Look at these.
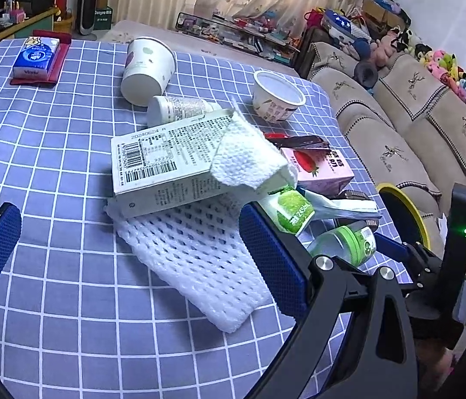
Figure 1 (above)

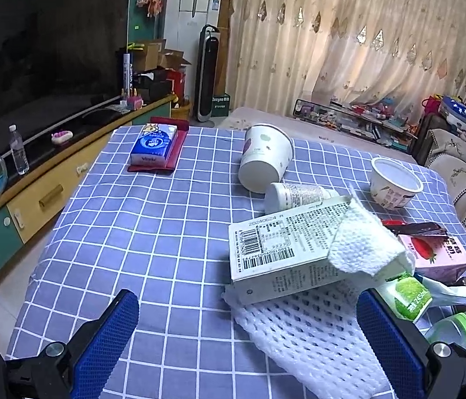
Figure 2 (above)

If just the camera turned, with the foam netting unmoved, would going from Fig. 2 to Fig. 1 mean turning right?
Yes
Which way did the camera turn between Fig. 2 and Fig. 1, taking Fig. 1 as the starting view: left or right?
Left
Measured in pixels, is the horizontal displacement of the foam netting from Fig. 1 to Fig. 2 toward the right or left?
Right
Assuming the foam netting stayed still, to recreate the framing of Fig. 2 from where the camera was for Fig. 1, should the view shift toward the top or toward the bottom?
Toward the top
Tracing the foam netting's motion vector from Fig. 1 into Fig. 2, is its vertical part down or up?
Down
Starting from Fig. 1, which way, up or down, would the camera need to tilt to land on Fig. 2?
Up
